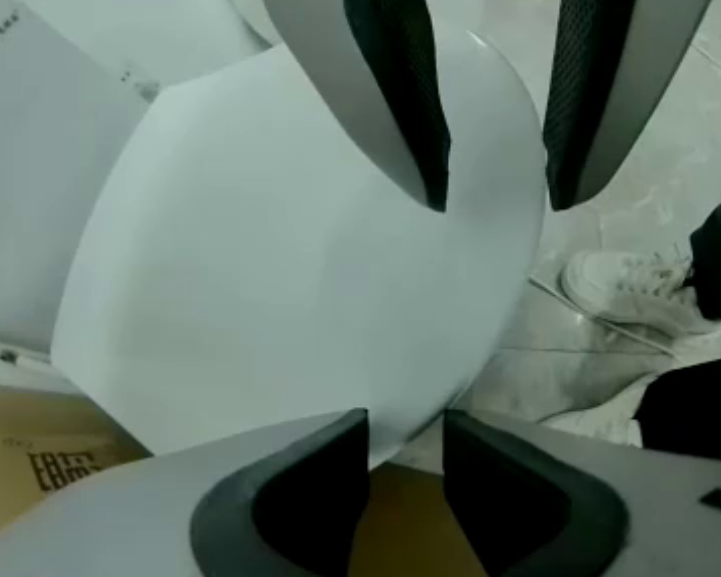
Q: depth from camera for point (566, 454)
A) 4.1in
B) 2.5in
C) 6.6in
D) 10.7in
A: B
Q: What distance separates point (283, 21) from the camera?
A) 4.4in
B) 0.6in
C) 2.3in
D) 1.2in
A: C
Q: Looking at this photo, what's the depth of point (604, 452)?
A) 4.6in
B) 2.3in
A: B
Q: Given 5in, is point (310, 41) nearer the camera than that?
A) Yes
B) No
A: A
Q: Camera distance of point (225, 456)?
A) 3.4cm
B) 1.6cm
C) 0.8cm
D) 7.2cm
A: D
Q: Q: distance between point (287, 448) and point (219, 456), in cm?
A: 1.8cm
